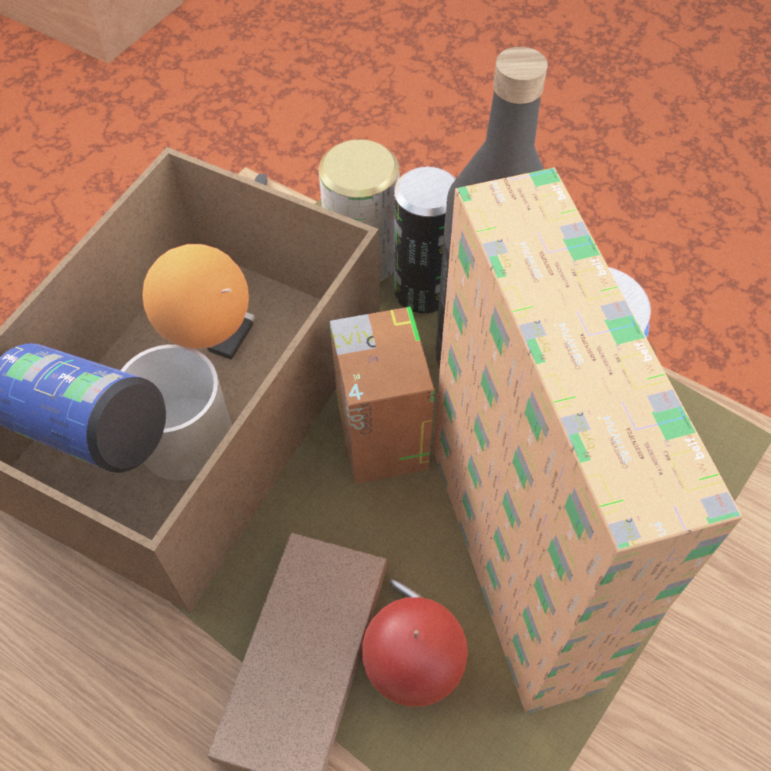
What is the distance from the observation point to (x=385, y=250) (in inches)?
30.93

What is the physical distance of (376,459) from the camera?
0.68 meters

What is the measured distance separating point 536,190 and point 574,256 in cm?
4.8

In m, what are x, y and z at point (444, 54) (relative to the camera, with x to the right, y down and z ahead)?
(0.161, -0.902, 2.433)

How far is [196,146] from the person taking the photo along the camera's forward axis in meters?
2.25

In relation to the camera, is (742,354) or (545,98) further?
(545,98)

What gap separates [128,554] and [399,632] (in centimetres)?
18.9

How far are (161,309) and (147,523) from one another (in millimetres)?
170

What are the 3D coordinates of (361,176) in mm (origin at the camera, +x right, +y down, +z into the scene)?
(-19, -169, 725)

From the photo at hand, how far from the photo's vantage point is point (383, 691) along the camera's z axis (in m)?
0.59

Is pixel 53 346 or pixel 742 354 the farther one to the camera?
pixel 742 354

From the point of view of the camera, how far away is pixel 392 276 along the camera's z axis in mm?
826

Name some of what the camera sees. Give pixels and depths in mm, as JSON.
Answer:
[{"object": "box", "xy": [383, 394], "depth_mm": 614}]

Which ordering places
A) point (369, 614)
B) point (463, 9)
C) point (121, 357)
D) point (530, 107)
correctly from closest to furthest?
point (530, 107) < point (369, 614) < point (121, 357) < point (463, 9)

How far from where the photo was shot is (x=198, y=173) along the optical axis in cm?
74.6

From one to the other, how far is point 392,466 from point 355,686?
0.548ft

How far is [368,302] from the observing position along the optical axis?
29.48 inches

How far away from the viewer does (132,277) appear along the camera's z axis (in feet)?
2.52
